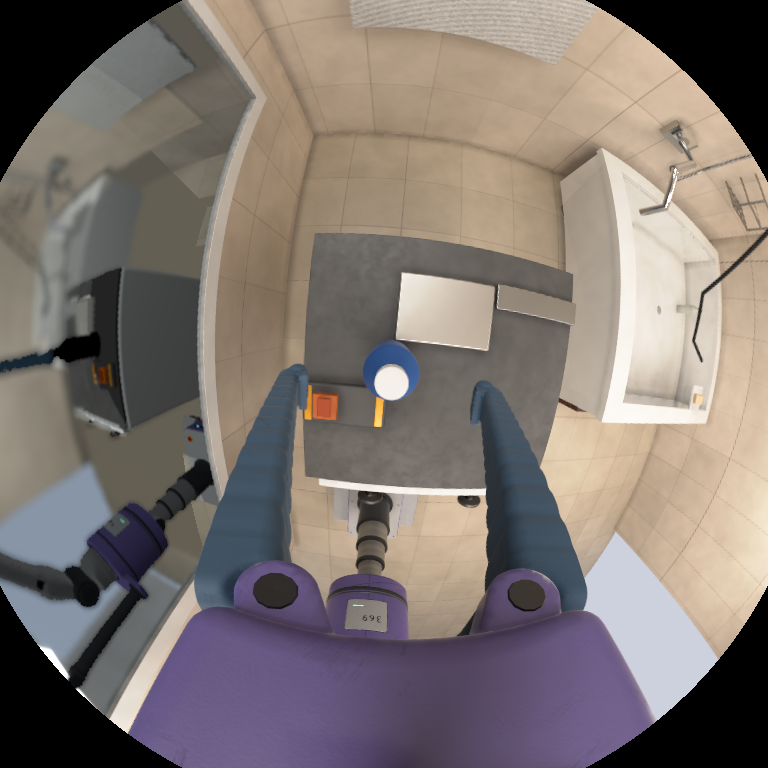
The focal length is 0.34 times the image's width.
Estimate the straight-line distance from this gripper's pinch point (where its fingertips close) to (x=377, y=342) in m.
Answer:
0.243

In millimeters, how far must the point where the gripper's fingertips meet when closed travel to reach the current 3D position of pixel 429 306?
264

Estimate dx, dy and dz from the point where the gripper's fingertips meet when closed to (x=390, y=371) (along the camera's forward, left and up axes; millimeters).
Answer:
(13, 0, 24)

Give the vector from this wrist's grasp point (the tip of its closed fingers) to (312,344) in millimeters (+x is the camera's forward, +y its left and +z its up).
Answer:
(227, 157, 91)

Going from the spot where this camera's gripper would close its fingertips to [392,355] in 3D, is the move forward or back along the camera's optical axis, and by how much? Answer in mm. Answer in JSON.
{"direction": "forward", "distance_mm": 58}

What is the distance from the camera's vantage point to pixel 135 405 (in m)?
0.388

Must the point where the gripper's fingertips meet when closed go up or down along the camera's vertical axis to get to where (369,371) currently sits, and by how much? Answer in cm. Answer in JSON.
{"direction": "up", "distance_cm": 2.6}

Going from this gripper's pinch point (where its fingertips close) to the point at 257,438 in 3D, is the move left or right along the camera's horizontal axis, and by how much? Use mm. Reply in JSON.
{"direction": "left", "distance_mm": 68}

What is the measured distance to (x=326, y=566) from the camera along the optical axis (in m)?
1.779

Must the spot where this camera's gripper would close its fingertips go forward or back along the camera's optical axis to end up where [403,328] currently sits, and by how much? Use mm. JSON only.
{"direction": "forward", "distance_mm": 203}

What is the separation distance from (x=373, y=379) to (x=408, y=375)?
4.8 centimetres

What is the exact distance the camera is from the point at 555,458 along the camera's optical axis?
1.526 metres

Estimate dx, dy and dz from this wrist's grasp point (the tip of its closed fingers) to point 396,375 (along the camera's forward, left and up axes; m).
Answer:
(0.014, -0.007, 0.019)

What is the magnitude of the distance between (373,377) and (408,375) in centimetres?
4.8

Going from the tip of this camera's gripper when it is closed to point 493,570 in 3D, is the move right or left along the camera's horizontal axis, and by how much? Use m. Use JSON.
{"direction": "right", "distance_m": 0.029}

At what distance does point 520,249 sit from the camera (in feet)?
4.085

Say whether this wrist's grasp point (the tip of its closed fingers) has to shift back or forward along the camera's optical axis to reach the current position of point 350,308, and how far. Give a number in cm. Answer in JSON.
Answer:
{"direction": "forward", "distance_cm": 21.0}

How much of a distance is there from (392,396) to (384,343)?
0.132 metres

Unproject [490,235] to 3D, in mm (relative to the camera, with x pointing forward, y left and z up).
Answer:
(1236, -605, 844)

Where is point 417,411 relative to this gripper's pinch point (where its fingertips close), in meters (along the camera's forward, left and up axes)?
(0.254, -0.064, -0.050)
